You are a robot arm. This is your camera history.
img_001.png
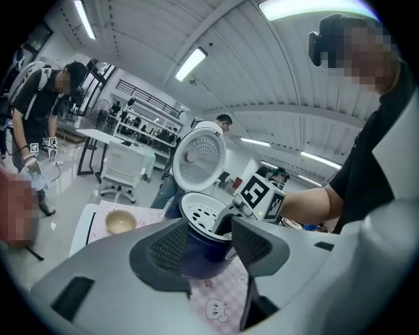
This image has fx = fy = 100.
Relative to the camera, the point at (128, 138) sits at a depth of 2.56 meters.
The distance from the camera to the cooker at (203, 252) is 0.19 meters.
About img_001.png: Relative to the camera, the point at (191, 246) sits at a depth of 0.19 meters.
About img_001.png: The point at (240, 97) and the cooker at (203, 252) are 2.89 meters apart.
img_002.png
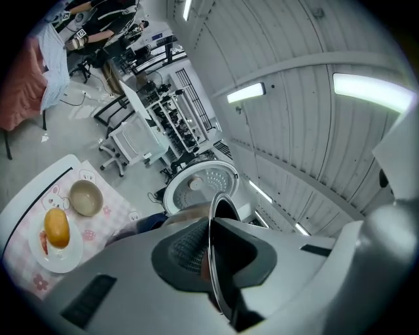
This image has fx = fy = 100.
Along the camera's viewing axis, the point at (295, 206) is 2.28 meters out.
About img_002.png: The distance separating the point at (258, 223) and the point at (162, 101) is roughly 6.38 meters.
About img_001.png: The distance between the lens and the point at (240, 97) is 2.11 meters.
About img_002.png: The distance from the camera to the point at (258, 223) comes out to 4.31 meters.
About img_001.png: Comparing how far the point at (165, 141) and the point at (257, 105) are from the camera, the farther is the point at (165, 141).
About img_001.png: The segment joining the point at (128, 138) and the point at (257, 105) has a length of 3.83 meters.
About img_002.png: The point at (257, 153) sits 2.77 meters from the camera.
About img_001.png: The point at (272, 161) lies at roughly 4.39 meters from the camera.
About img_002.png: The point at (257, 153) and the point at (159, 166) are 2.96 meters apart.
